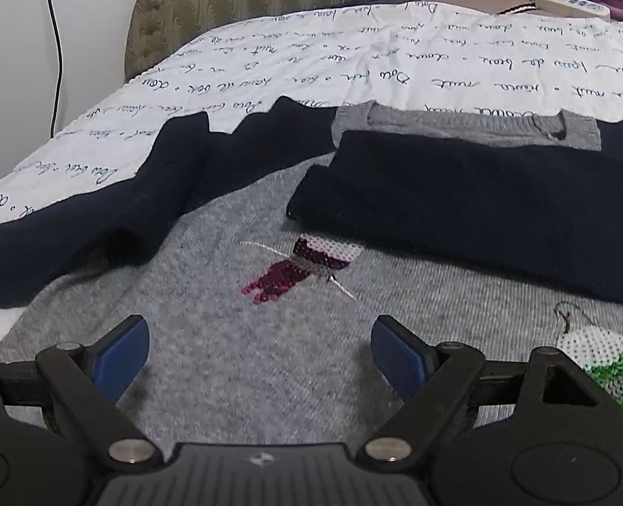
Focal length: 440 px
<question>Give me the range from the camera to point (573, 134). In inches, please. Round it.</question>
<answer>11 inches</answer>
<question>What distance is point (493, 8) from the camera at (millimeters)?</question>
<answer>793 millimeters</answer>
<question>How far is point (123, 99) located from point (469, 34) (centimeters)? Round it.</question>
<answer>46 centimeters</answer>
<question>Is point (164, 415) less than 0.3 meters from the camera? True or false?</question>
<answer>True</answer>
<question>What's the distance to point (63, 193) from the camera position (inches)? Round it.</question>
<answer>13 inches</answer>
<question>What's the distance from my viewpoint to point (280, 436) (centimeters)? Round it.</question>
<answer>15 centimeters</answer>
